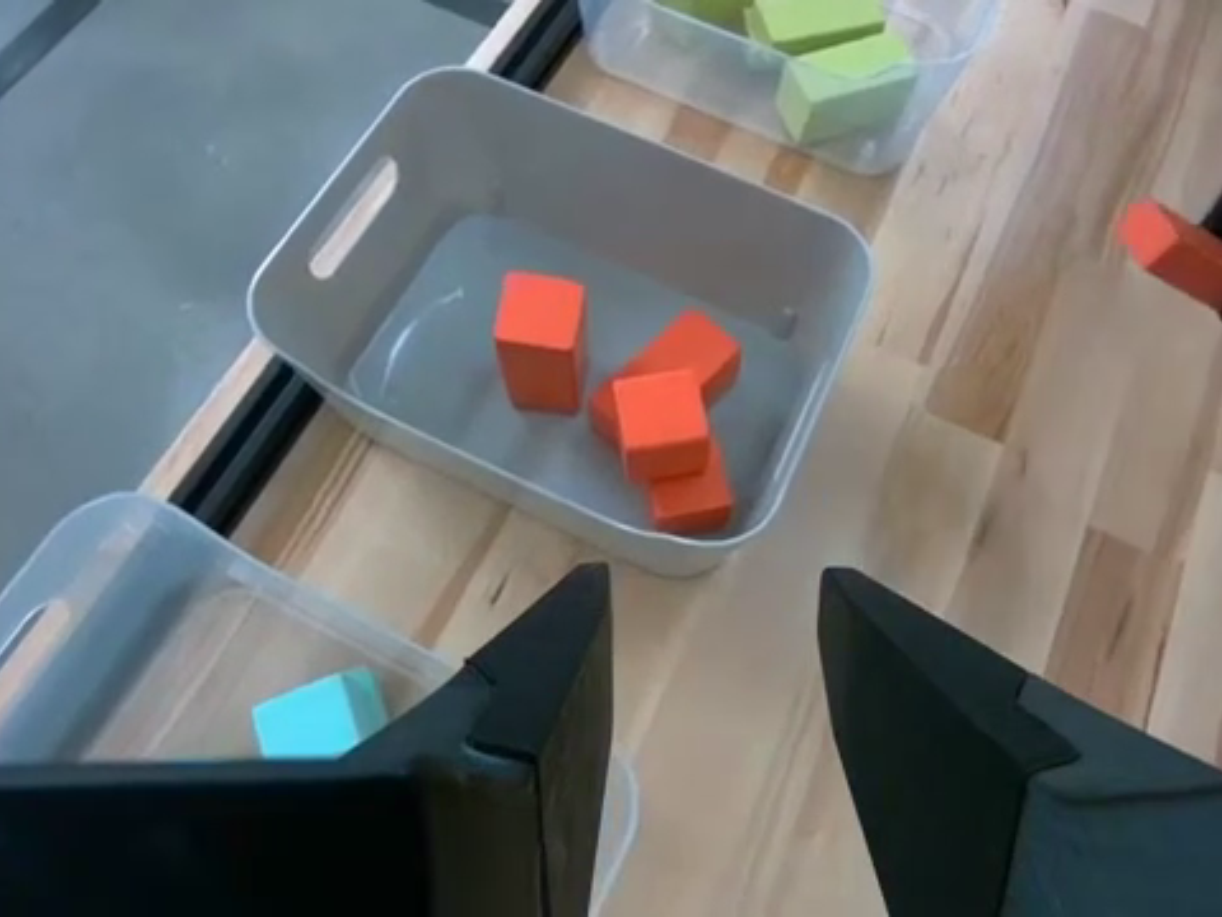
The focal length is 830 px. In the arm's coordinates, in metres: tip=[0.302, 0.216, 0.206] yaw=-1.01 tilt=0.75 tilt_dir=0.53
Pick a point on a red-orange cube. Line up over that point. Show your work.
Red-orange cube: at (543, 301)
Where the gripper would land: (674, 744)
Error right in the picture ≈ -0.050 m
Error up in the picture ≈ 0.150 m
Picture right, in the arm's axes = (cos(yaw), sin(yaw)) = (cos(-1.01), sin(-1.01)) = (0.532, -0.847)
Picture up, in the arm's axes = (-sin(yaw), cos(yaw)) = (0.847, 0.532)
Move = error right · picture right + error up · picture up = -0.050 · (0.532, -0.847) + 0.150 · (0.847, 0.532) = (0.100, 0.122) m
Target = tip + move = (0.302, 0.216) + (0.100, 0.122) = (0.402, 0.338) m
Length of the move = √(0.100² + 0.122²) = 0.158 m
Lined up before the move (within 0.02 m)? 0.158 ≥ 0.02, so no
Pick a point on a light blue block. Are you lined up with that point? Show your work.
Light blue block: at (316, 722)
Where the gripper would land: (674, 744)
Error right in the picture ≈ -0.114 m
Error up in the picture ≈ 0.002 m
Picture right, in the arm's axes = (cos(yaw), sin(yaw)) = (cos(-1.01), sin(-1.01)) = (0.532, -0.847)
Picture up, in the arm's axes = (-sin(yaw), cos(yaw)) = (0.847, 0.532)
Move = error right · picture right + error up · picture up = -0.114 · (0.532, -0.847) + 0.002 · (0.847, 0.532) = (-0.059, 0.098) m
Target = tip + move = (0.302, 0.216) + (-0.059, 0.098) = (0.243, 0.314) m
Length of the move = √((-0.059)² + 0.098²) = 0.114 m
Lined up (within 0.02 m)? 0.114 ≥ 0.02, so no
